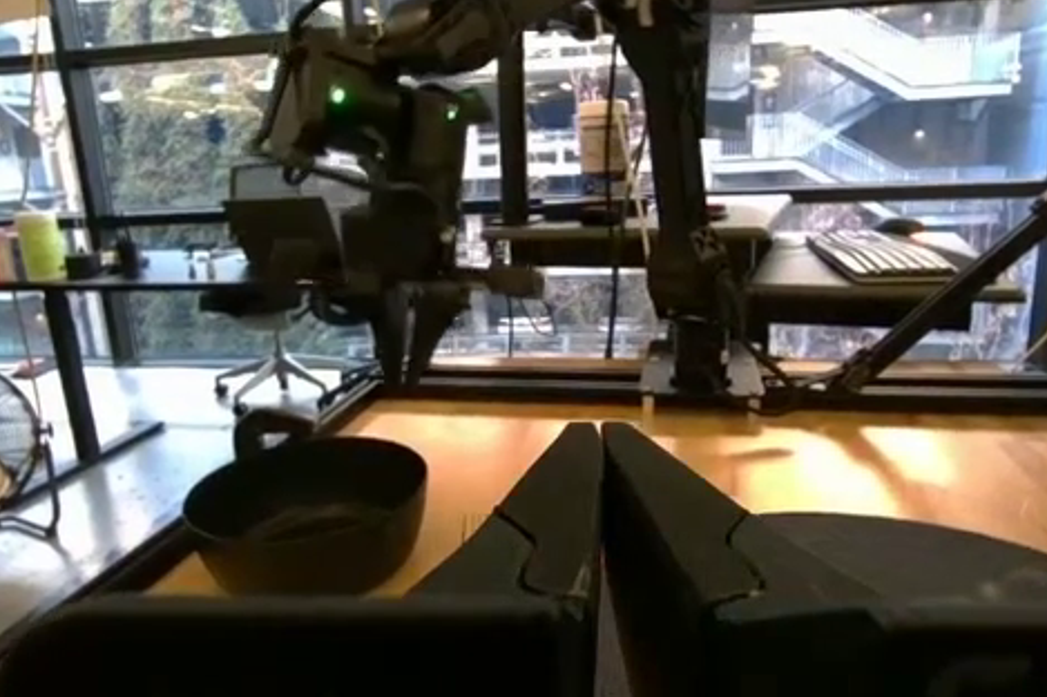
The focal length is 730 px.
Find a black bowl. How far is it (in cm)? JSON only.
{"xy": [306, 514], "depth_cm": 56.7}
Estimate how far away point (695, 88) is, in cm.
66.3
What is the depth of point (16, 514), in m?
2.46
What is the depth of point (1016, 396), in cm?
72.6
